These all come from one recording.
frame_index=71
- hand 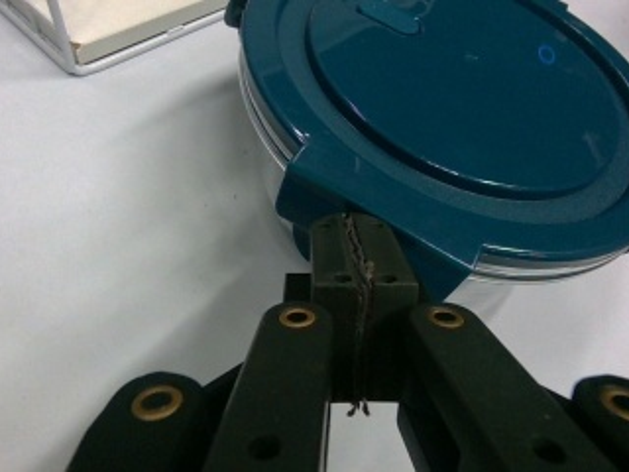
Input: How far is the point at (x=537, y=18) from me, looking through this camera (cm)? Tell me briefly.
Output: 16.5 cm or so.
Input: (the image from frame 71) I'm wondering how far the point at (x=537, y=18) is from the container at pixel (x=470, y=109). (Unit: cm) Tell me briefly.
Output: I get 8.2 cm.
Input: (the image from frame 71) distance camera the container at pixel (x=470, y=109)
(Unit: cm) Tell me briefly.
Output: Roughly 11.6 cm from the viewpoint.
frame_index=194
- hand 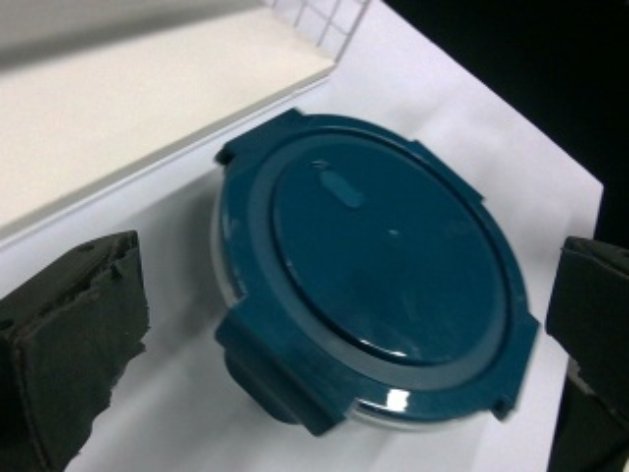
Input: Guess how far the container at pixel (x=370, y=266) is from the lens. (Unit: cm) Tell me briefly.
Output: Around 16.7 cm.
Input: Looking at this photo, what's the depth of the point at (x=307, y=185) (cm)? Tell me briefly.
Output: Around 17.7 cm.
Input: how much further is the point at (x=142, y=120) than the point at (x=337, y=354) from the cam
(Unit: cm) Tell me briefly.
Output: Something like 9.1 cm.
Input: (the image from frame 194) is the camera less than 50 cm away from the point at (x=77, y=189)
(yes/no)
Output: Yes
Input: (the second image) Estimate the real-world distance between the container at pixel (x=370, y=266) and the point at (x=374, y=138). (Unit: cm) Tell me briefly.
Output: About 8.0 cm apart.
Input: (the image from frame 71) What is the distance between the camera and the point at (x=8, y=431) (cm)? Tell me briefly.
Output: It's about 12.0 cm away.
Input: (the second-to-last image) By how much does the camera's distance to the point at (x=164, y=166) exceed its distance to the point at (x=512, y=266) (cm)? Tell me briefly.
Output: The gap is 8.2 cm.
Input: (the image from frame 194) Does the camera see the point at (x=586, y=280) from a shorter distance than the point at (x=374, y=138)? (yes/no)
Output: Yes
